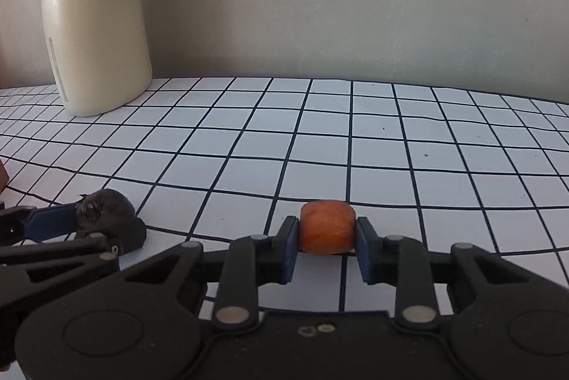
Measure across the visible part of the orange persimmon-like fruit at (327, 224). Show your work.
True span ≈ 2.5 cm
Edges: (326, 254), (328, 200)
Span in the image = √((328 − 326)² + (254 − 200)²) = 54 px
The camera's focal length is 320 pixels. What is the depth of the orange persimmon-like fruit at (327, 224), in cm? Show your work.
Depth = focal length × true span ÷ span in the image = 320 × 2.5 ÷ 54 = 14.8 cm
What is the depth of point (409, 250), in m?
0.088
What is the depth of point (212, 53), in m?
0.392
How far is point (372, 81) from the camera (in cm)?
39.8
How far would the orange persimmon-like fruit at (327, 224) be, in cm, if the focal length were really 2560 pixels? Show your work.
Depth = focal length × true span ÷ span in the image = 2560 × 2.5 ÷ 54 = 118.5 cm
